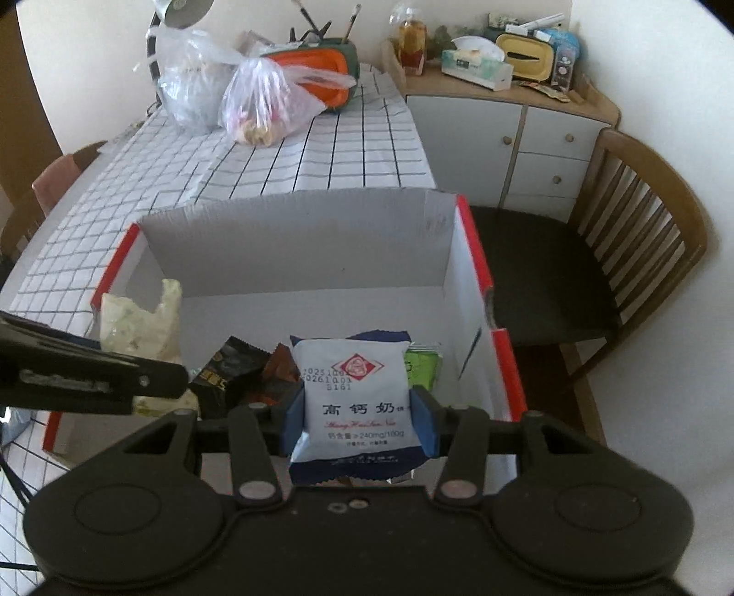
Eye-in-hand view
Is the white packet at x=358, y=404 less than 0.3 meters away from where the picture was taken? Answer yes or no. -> Yes
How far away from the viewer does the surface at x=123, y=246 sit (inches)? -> Around 9.1 inches.
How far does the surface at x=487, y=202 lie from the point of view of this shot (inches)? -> Estimated at 34.1 inches.
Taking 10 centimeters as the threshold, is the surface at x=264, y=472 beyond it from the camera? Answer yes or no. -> No
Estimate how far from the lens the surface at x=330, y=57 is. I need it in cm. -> The camera is 47.4 centimeters from the surface at x=330, y=57.
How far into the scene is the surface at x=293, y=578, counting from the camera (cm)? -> The surface at x=293, y=578 sits about 3.7 centimeters away.
